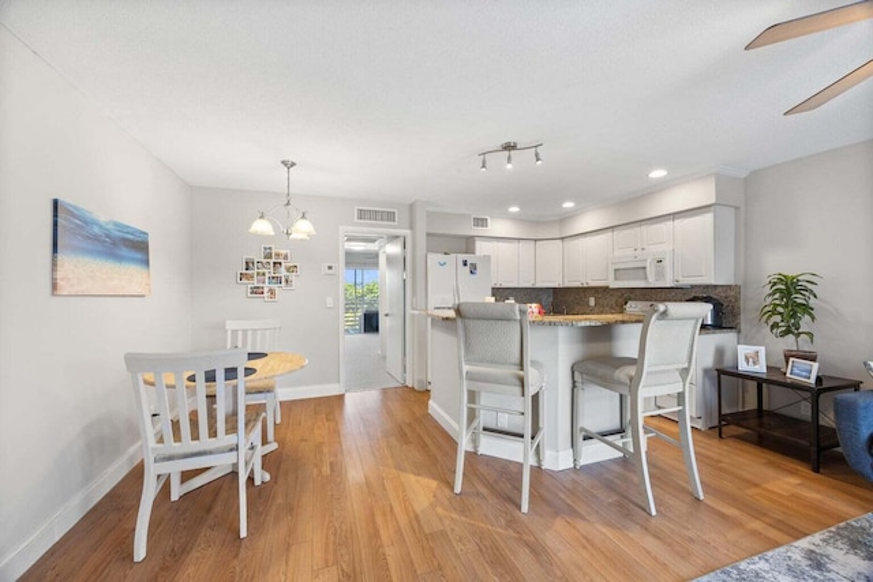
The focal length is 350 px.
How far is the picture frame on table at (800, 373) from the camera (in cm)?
265.4
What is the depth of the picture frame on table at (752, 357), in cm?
296.1
